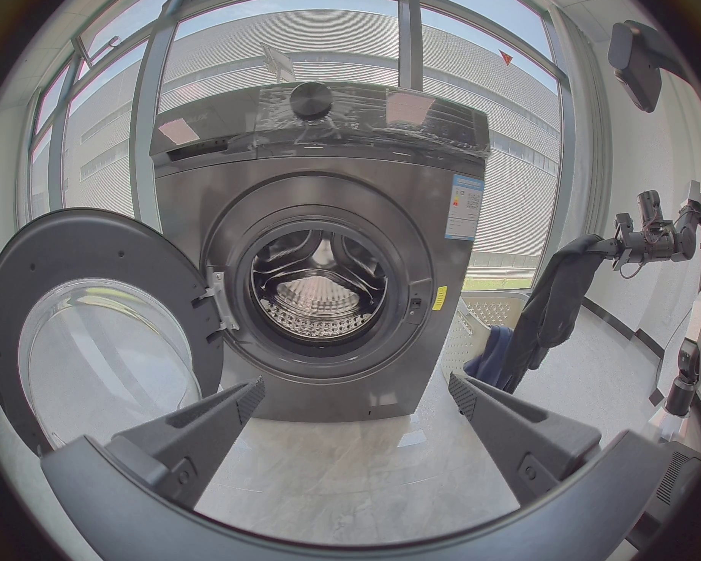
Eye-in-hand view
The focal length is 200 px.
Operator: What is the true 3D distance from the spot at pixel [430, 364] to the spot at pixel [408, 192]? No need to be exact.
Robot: Straight-line distance, the spot at pixel [430, 364] to the spot at pixel [408, 192]: 41 centimetres.
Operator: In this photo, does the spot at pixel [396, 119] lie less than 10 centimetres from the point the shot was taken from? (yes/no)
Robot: No
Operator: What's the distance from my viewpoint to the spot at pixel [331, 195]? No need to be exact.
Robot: The camera sees the spot at pixel [331, 195] at a depth of 29 centimetres.
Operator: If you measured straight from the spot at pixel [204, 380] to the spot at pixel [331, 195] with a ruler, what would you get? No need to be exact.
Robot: Straight-line distance, the spot at pixel [204, 380] to the spot at pixel [331, 195]: 41 centimetres.
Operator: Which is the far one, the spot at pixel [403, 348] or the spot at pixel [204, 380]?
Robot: Measured from the camera, the farther of the spot at pixel [403, 348] and the spot at pixel [204, 380] is the spot at pixel [403, 348].
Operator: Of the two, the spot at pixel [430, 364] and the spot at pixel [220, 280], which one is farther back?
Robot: Of the spot at pixel [430, 364] and the spot at pixel [220, 280], the one with the larger depth is the spot at pixel [430, 364].
